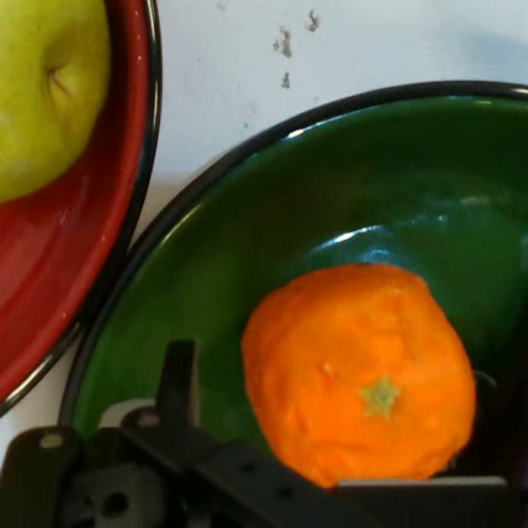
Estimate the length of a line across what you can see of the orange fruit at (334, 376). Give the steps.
Physical size: about 5.8 cm
Edge pixels: (246, 385), (469, 363)
Size in the image = sqrt((469 - 246)^2 + (385 - 363)^2) = 224 px
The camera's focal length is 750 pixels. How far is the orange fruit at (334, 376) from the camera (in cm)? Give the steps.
Depth = focal length * physical size / size in the image = 750 * 5.8 / 224 = 19.4 cm
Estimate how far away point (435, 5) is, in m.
0.240
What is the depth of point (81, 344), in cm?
21.2
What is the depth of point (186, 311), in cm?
22.6
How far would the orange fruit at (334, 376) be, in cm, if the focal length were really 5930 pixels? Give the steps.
Depth = focal length * physical size / size in the image = 5930 * 5.8 / 224 = 153.5 cm
